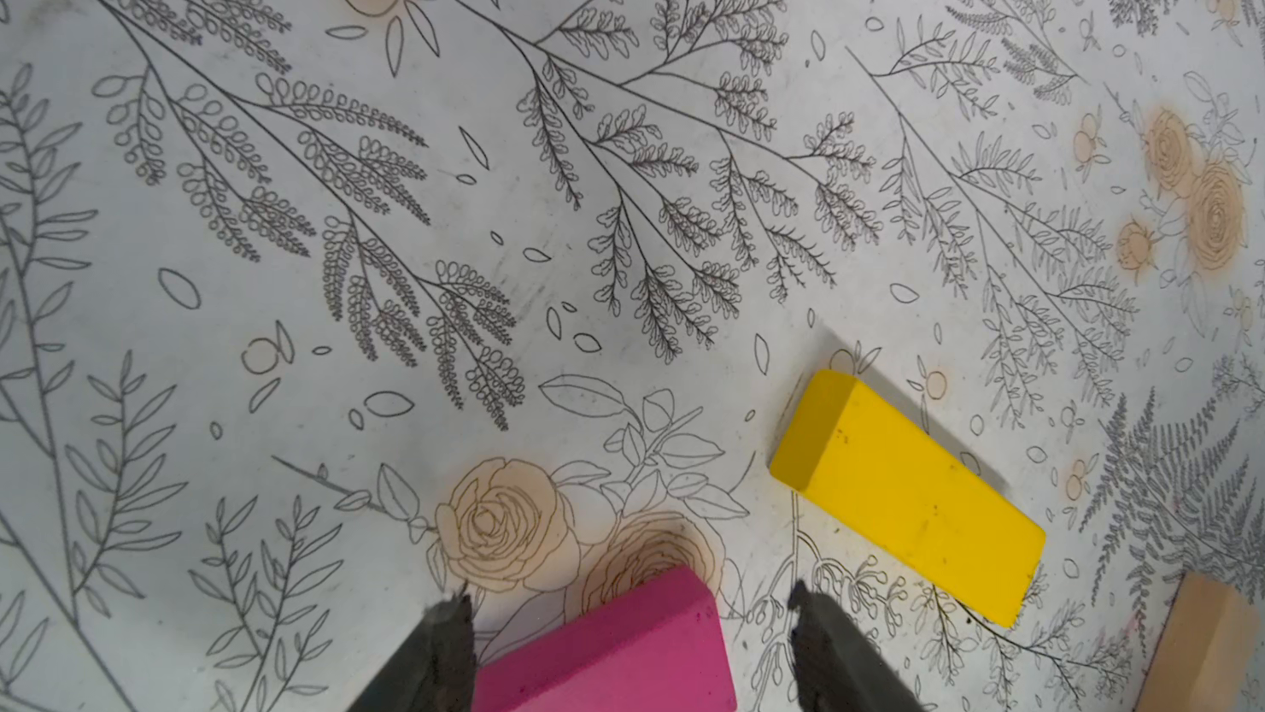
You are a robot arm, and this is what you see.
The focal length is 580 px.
Does the yellow block at (855, 456) surpass 70 mm in width? (yes/no) no
between the long tan wooden block at (1197, 673) and the pink block at (593, 702) which is further from camera the long tan wooden block
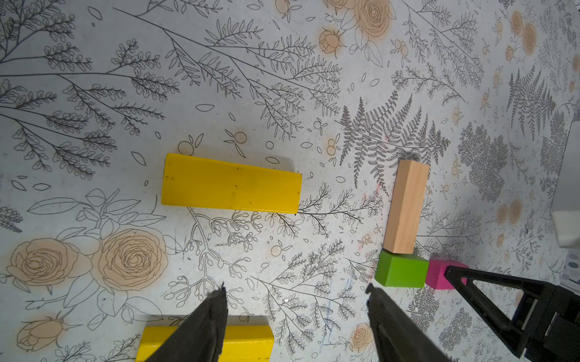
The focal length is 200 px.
Does the long tan wooden block at (405, 202) surpass 20 mm in width? (yes/no) yes
between the green block at (401, 269) and the yellow block at (202, 182) which is further from camera the green block
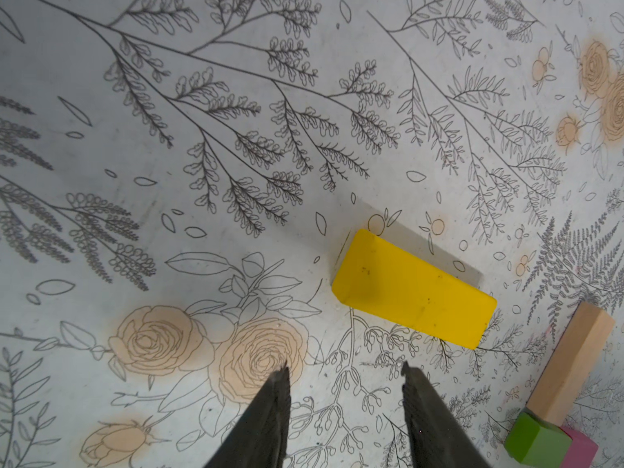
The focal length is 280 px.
between the green block at (537, 443) and the pink block at (589, 448) which is further from camera the pink block
